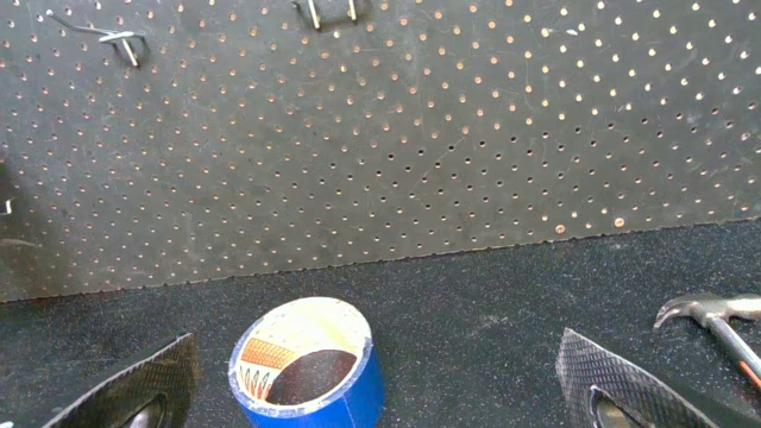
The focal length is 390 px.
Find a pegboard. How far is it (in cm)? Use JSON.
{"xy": [447, 125], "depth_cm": 31.5}
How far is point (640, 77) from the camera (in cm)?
28.8
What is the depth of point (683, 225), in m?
0.339
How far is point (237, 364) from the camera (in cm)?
22.9
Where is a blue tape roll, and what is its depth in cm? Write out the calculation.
Location: (350, 406)
Edge pixels: (230, 362), (378, 362)
Apparent span = 378 - 230 = 148 px
Actual span ≈ 8.8 cm
Distance = focal length · actual span / apparent span = 390 · 8.8 / 148 = 23.2 cm
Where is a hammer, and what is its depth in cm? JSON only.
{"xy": [709, 308], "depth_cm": 25.6}
